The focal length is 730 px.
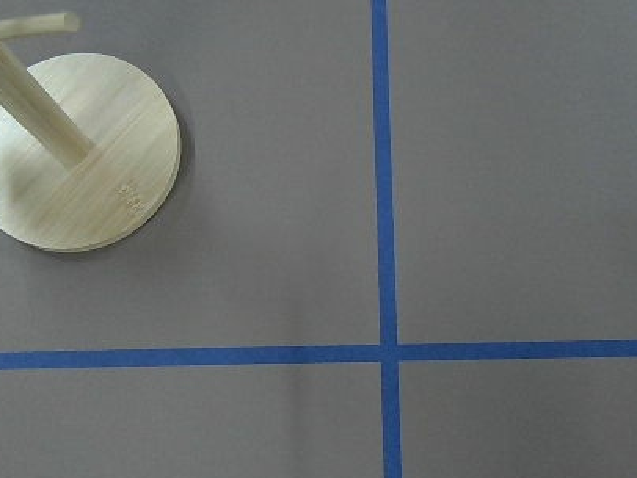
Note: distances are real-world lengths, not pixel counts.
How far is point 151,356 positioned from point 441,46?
0.856ft

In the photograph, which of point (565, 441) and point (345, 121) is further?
point (345, 121)

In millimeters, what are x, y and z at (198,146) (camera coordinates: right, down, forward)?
(-74, -57, 456)

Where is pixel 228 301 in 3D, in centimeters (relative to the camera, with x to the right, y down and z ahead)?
(-5.3, 3.7, 43.0)

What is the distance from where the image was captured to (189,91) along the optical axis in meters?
0.466

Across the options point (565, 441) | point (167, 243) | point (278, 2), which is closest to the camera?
point (565, 441)

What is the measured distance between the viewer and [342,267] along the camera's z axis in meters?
0.431

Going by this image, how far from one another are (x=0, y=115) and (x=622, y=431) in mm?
410

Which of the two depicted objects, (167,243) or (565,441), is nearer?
(565,441)

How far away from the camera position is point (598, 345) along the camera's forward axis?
410mm

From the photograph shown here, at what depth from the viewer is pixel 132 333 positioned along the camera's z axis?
429 mm

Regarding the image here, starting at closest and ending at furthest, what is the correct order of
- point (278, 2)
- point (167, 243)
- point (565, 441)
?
point (565, 441) < point (167, 243) < point (278, 2)

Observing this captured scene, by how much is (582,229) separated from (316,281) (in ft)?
0.530

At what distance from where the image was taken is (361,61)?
18.27 inches

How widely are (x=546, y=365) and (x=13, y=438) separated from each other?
306mm

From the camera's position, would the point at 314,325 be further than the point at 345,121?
No

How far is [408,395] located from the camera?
410 mm

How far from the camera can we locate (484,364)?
1.350ft

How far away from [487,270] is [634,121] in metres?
0.133

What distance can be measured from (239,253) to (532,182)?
0.595 ft

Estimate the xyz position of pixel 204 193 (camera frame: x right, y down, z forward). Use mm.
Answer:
(-69, -27, 448)

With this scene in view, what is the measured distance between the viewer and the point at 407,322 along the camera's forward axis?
42.0 centimetres

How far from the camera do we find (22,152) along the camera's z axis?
0.449 meters
